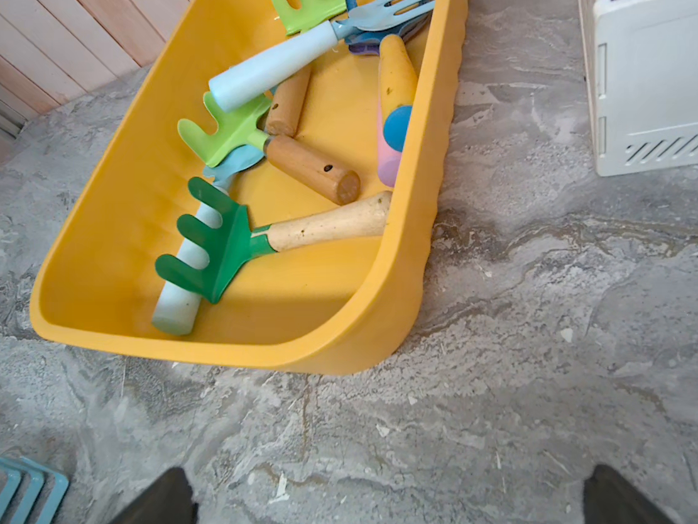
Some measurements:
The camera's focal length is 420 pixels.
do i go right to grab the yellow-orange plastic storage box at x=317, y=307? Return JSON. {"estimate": false}
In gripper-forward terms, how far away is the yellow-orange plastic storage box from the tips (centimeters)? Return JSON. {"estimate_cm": 14.8}
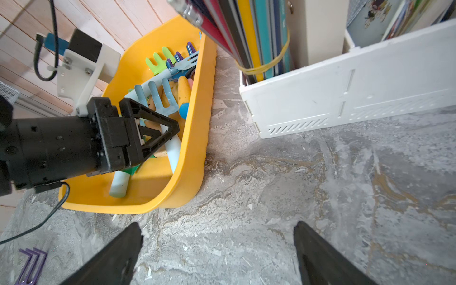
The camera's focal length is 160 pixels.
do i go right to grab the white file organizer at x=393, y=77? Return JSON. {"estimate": true}
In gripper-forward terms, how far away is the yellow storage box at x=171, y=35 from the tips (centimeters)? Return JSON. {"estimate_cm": 33.0}
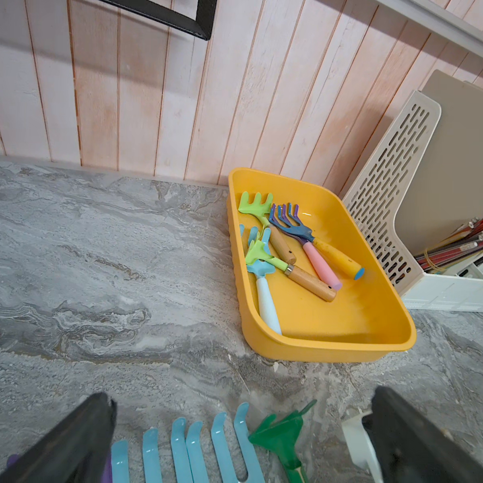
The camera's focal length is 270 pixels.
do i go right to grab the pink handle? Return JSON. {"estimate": true}
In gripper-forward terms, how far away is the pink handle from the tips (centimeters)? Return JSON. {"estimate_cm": 33.1}
